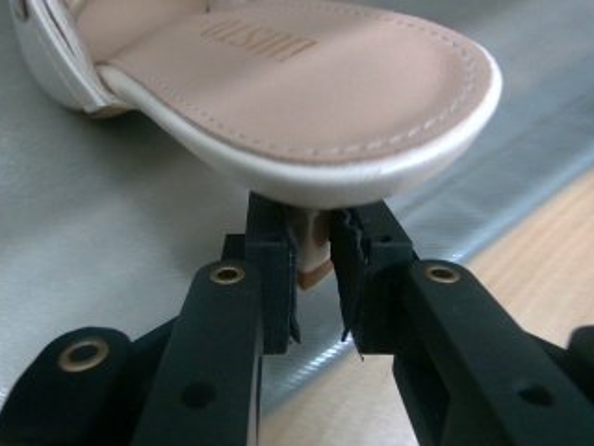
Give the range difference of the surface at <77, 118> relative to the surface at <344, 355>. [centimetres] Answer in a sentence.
Compared with the surface at <344, 355>, the surface at <77, 118> is farther from the lens by 3.2 centimetres.

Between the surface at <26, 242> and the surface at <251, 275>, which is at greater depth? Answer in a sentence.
Comparing the surface at <26, 242> with the surface at <251, 275>, the object at greater depth is the surface at <26, 242>.

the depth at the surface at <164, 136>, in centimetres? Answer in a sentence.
From where the picture was taken, the surface at <164, 136> is about 16.4 centimetres away.

